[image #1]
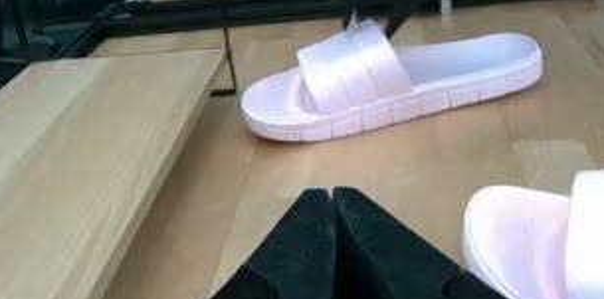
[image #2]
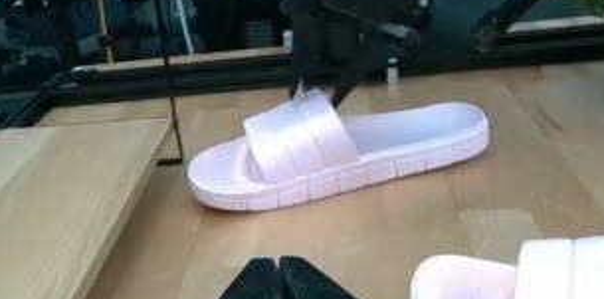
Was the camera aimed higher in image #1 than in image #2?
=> no
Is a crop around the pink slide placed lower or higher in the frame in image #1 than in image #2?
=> higher
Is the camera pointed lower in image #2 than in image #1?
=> no
